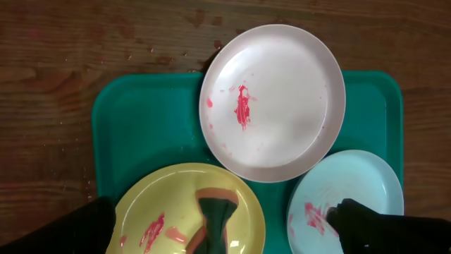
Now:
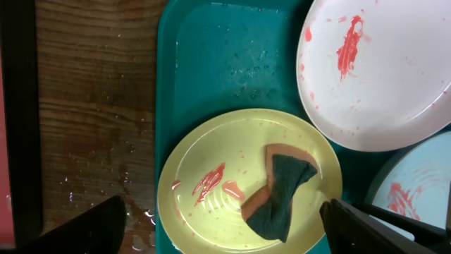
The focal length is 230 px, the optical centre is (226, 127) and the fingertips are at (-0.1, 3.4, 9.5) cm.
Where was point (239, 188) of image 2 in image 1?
[180, 232]
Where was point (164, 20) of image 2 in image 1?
[96, 108]
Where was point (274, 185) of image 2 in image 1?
[206, 225]
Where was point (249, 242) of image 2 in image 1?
out of view
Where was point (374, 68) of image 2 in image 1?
[266, 118]
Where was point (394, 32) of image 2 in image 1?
[273, 92]
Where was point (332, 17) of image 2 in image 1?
[224, 88]
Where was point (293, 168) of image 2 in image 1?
[216, 207]
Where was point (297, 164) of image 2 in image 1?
[218, 203]
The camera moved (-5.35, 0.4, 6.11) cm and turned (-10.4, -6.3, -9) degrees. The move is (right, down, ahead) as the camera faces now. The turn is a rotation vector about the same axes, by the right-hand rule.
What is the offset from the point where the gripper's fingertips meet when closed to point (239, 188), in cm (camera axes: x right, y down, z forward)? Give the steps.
Match in image 1: (180, 232)
Lens distortion: small
With the camera's turn undone = (180, 232) rotated by (10.4, 6.3, 9) degrees = (196, 178)
Shift in x = 196 − 239 = -43 px
Pixels from centre = 196 − 226 = -30 px
Depth = (focal length × move right − pixels from centre × move ahead) / shift = (230 × (-5.35) − (-30) × 6.11) / (-43) = (-1230.5 − (-183.3)) / (-43) = -1047.2 / (-43) = 24.4 cm
Right of the camera = (x − centre x) × depth / focal length = (239 − 226) × 24.4 / 230 = 1.4 cm
Down from the camera = (y − centre y) × depth / focal length = (188 − 127) × 24.4 / 230 = 6.5 cm
Offset = (right, down, depth) − fingertips = (1.4, 6.5, 24.4) − (-0.1, 3.4, 9.5) = (1.5, 3.1, 14.9) cm
Between the fingers? no
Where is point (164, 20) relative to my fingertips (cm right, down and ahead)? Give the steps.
Match in image 1: (96, 108)
Lens distortion: small
With the camera's turn undone = (96, 108) rotated by (10.4, 6.3, 9) degrees = (131, 49)
Shift in x = 131 − 164 = -33 px
Pixels from centre = 131 − 226 = -95 px
Depth = (focal length × move right − pixels from centre × move ahead) / shift = (230 × (-5.35) − (-95) × 6.11) / (-33) = (-1230.5 − (-580.45)) / (-33) = -650.05 / (-33) = 19.7 cm
Right of the camera ≈ -5.4 cm
Down from the camera ≈ -9.3 cm
Offset = (right, down, depth) − fingertips = (-5.4, -9.3, 19.7) − (-0.1, 3.4, 9.5) = (-5.3, -12.7, 10.2) cm
Between the fingers? no
